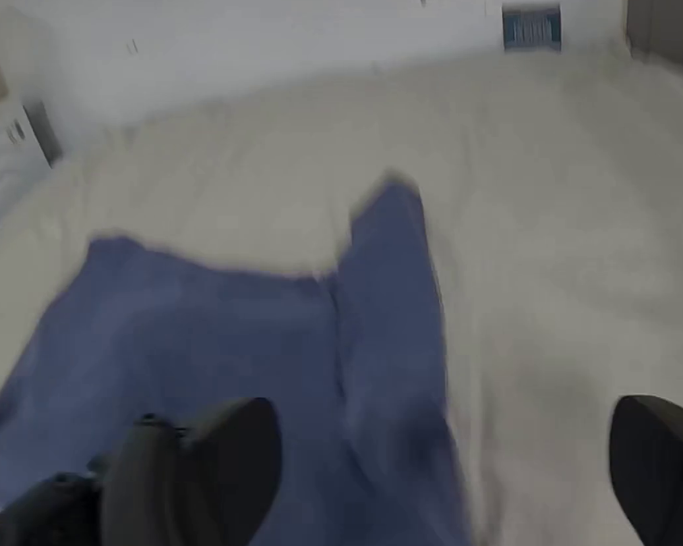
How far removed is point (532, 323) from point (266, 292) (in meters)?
0.245

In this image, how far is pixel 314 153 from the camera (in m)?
0.582

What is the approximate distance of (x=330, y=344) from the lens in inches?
11.96

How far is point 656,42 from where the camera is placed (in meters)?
0.524

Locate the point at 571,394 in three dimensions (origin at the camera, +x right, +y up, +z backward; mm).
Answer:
(159, -94, -227)

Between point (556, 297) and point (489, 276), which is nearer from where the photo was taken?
point (556, 297)

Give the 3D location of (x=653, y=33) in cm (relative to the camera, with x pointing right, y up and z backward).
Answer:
(69.3, 56.2, -52.5)

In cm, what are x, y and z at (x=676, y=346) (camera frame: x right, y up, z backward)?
(25.5, -6.9, -20.8)

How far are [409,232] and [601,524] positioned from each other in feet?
0.991

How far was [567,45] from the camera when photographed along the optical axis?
809mm

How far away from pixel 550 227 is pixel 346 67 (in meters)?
0.898

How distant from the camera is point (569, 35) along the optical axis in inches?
31.06

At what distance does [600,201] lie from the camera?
330 mm

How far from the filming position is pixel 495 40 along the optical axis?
85.9cm

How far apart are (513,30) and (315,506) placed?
1.144 m

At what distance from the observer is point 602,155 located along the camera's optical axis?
0.380m

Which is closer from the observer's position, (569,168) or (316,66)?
(569,168)

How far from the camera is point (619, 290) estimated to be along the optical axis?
10.24 inches

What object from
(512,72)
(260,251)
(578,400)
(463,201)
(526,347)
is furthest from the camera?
(512,72)

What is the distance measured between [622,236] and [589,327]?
11.9cm

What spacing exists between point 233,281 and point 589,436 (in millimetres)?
355

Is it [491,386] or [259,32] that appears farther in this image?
[259,32]

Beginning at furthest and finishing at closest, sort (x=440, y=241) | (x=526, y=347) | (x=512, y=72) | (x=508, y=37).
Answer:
(x=508, y=37), (x=512, y=72), (x=440, y=241), (x=526, y=347)
